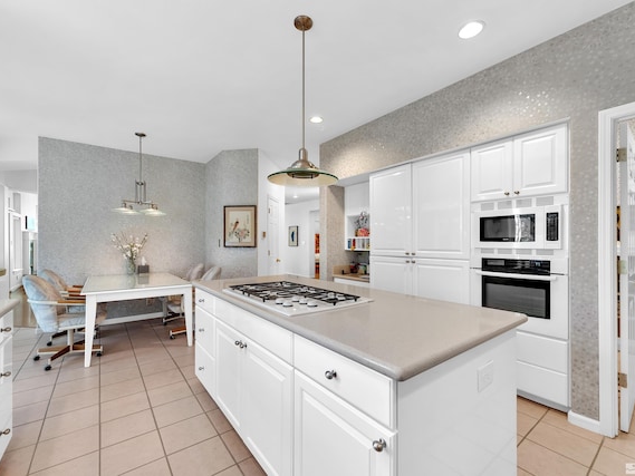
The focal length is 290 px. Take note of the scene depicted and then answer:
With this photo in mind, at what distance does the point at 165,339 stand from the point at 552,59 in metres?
4.83

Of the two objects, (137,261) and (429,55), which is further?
(137,261)

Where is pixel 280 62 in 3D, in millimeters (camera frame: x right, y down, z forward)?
(-305, -1447, 2422)

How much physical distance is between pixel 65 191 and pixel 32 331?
6.64 feet

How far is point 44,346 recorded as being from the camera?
3531 millimetres

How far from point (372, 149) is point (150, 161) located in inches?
146

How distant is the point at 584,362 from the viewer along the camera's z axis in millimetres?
2029

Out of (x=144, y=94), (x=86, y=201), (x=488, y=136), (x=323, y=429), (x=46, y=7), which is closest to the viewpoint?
(x=323, y=429)

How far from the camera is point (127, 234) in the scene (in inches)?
184

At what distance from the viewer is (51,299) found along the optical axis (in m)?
2.96

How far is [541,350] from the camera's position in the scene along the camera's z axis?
2.23 metres

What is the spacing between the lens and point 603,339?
1.94m

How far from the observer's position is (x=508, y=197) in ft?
7.77

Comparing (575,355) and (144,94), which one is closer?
(575,355)

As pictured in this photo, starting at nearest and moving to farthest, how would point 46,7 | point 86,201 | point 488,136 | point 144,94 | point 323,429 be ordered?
point 323,429, point 46,7, point 488,136, point 144,94, point 86,201

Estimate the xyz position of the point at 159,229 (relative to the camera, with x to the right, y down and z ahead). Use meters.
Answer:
(-2.68, -0.15, 4.95)

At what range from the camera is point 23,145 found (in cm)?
420

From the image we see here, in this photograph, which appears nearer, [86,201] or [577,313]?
[577,313]

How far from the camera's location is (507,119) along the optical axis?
7.70ft

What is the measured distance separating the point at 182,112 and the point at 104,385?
2.89 metres

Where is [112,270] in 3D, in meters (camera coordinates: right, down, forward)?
(-3.21, 0.50, 4.56)

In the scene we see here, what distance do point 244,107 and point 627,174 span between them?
10.8ft

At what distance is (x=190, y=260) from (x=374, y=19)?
4.62 m
